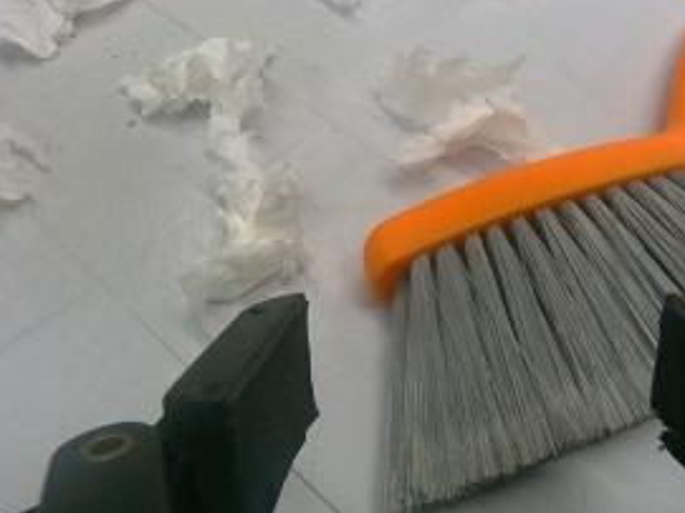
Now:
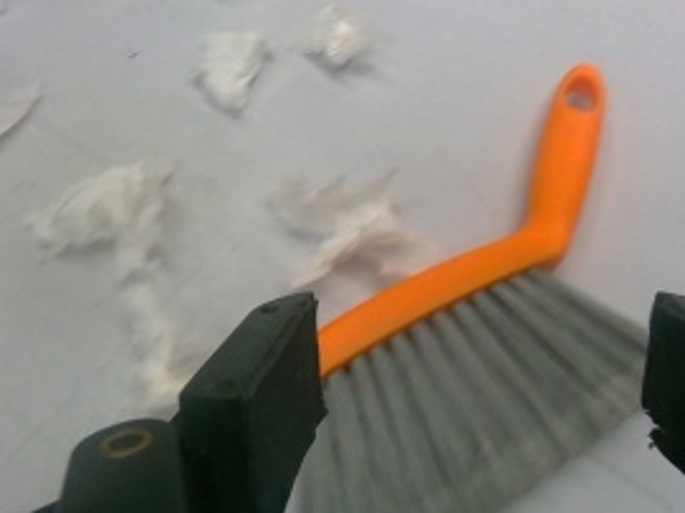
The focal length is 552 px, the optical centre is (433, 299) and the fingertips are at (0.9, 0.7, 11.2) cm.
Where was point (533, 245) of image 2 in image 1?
[680, 148]
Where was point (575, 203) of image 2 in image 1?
out of view
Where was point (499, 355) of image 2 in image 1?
[640, 254]
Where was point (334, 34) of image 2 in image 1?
out of view
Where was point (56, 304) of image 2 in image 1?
[140, 161]
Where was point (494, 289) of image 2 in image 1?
[634, 187]
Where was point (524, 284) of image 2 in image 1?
[670, 187]
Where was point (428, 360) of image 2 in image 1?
[555, 249]
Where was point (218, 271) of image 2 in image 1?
[315, 150]
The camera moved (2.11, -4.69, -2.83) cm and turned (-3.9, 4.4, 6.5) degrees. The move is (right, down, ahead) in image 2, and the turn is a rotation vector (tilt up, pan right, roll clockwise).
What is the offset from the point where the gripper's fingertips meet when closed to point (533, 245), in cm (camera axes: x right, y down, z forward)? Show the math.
Match in image 1: (680, 148)
Lens distortion: small
Corrected for the turn = (680, 148) rotated by (3.9, -4.4, -6.5) degrees = (615, 87)
Parallax in y = 87 − 245 = -158 px
Pixels from centre = 87 − 299 = -212 px
Depth = (focal length × move down − pixels from centre × move ahead) / parallax = (552 × (-4.69) − (-212) × (-2.83)) / (-158) = (-2588.88 − 599.96) / (-158) = -3188.84 / (-158) = 20.2 cm
Right of the camera = (x − centre x) × depth / focal length = (533 − 433) × 20.2 / 552 = 3.7 cm
Down from the camera = (y − centre y) × depth / focal length = (245 − 299) × 20.2 / 552 = -2.0 cm
Offset = (right, down, depth) − fingertips = (3.7, -2.0, 20.2) − (0.9, 0.7, 11.2) = (2.8, -2.7, 9.0) cm
Would the fingertips close on that exact spot? no
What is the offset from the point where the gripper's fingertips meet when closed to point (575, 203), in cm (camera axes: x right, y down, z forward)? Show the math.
Match in image 1: out of view, so can't triangulate
Estimated depth ≈ 21.5 cm
Right of the camera = (x − centre x) × depth / focal length = (575 − 433) × 21.5 / 552 = 5.5 cm
Down from the camera = (y − centre y) × depth / focal length = (203 − 299) × 21.5 / 552 = -3.7 cm
Offset = (right, down, depth) − fingertips = (5.5, -3.7, 21.5) − (0.9, 0.7, 11.2) = (4.6, -4.4, 10.3) cm
Would the fingertips close on that exact spot? no
